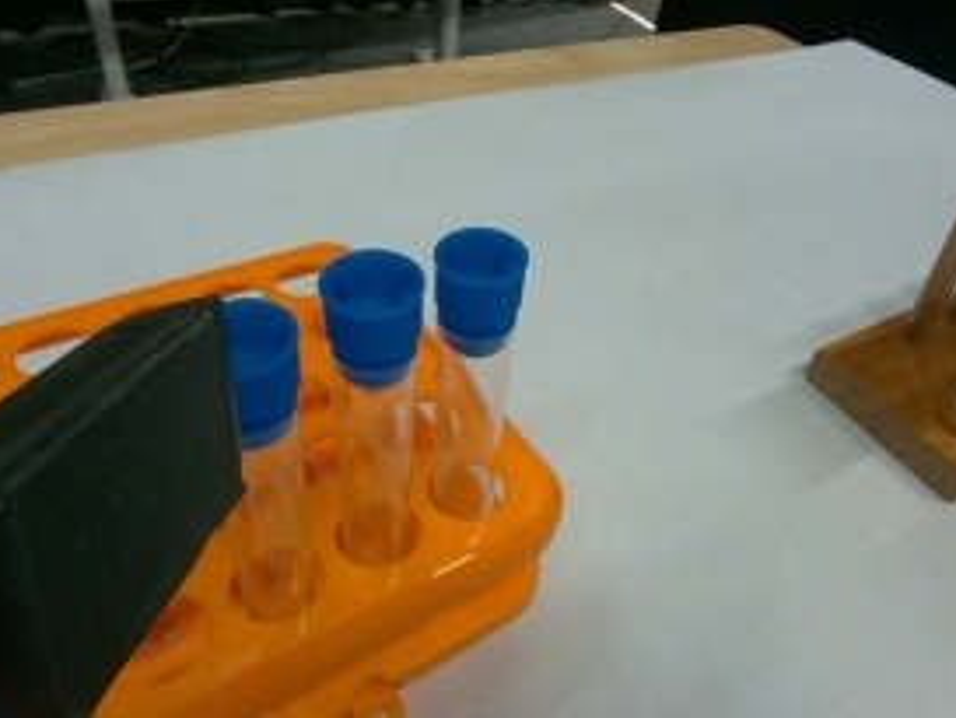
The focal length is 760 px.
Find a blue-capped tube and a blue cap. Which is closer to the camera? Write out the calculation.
Blue-capped tube: at (481, 257), depth: about 13.6 cm
Blue cap: at (260, 323), depth: about 11.2 cm
Compare the depths: 11.2 < 13.6
Closer: blue cap
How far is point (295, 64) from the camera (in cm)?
191.1
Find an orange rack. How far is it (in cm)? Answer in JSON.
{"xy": [316, 663], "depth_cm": 14.7}
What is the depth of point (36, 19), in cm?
185.0
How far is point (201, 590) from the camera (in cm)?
14.8
